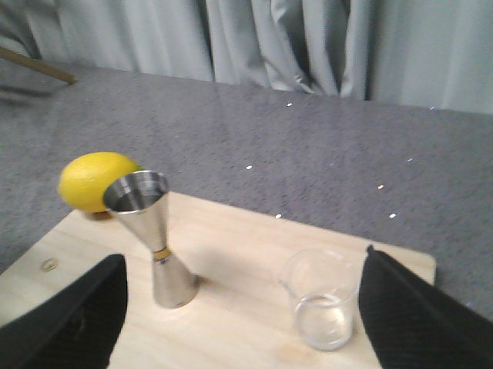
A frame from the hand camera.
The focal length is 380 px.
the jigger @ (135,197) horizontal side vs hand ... left
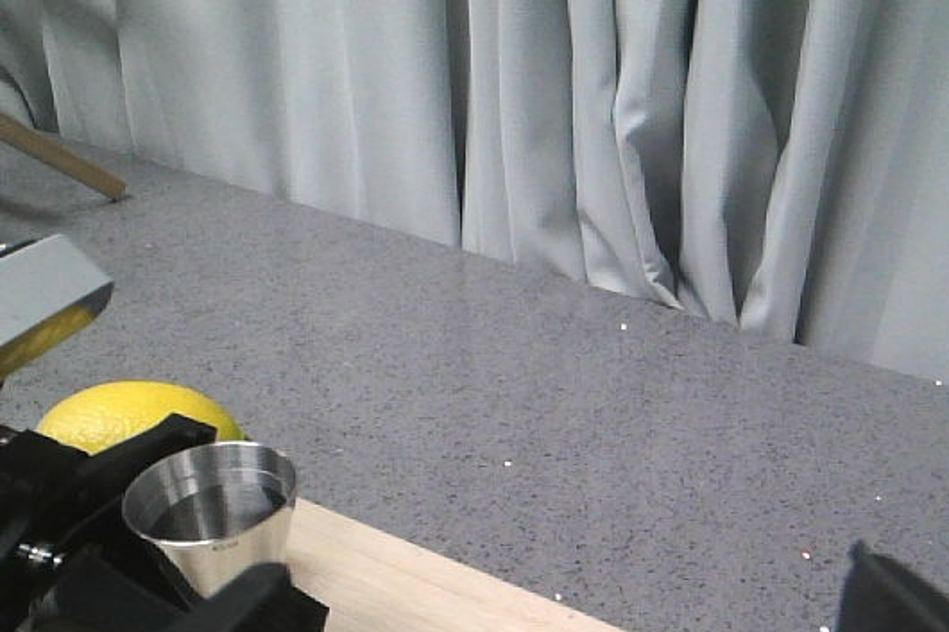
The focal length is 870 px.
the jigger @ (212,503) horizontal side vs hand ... left
